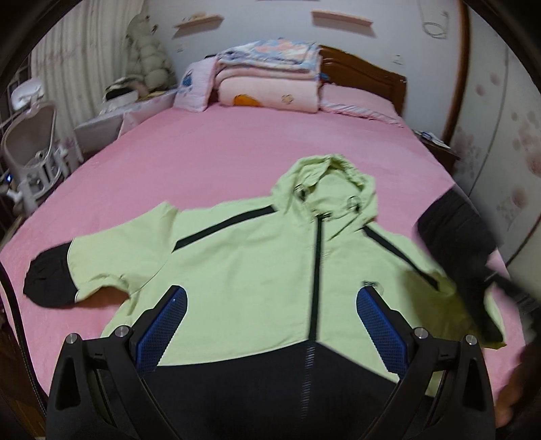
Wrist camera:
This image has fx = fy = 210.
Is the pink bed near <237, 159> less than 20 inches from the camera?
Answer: Nope.
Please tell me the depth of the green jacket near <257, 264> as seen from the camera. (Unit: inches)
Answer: 12.9 inches.
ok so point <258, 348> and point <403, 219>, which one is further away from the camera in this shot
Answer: Point <403, 219>.
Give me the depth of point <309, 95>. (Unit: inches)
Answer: 40.0 inches.
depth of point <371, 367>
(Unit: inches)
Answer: 8.0 inches.
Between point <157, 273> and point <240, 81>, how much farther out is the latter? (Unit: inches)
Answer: 29.2 inches.
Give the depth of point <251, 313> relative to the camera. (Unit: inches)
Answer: 10.4 inches.
